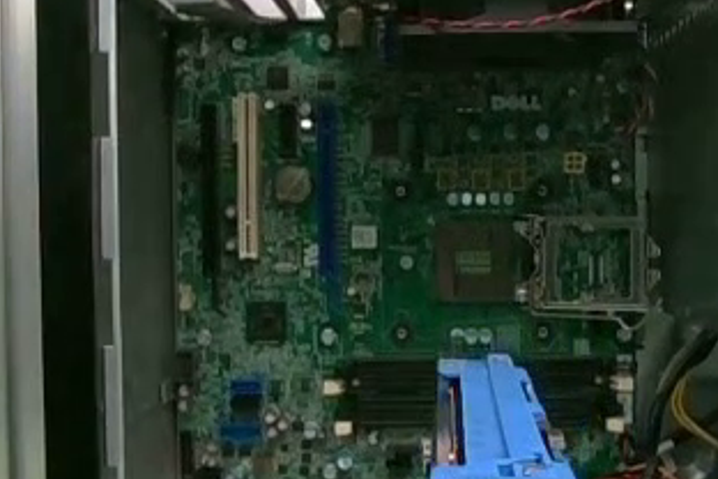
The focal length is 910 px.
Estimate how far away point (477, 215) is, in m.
0.479
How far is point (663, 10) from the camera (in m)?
0.432
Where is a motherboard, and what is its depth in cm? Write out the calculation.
Position in the image: (401, 201)
Opposite edges: (178, 249), (652, 249)
Size in pixels = 652 - 178 = 474 px
Real size ~ 24.5 cm
Distance = focal length * real size / size in pixels = 910 * 24.5 / 474 = 47.0 cm
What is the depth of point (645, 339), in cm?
49.1
